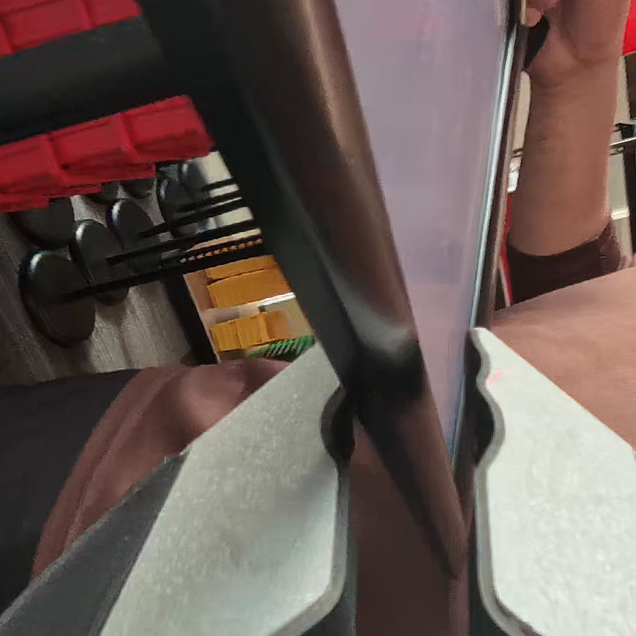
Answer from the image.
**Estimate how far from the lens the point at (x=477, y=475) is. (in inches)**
It's roughly 3.5 inches from the lens.

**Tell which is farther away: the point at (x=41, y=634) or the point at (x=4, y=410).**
The point at (x=4, y=410), by depth.

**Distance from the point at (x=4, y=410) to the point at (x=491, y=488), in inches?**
They're about 18.0 inches apart.

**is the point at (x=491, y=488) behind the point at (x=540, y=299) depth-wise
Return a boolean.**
False

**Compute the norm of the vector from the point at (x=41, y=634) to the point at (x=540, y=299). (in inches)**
I get 15.2 inches.

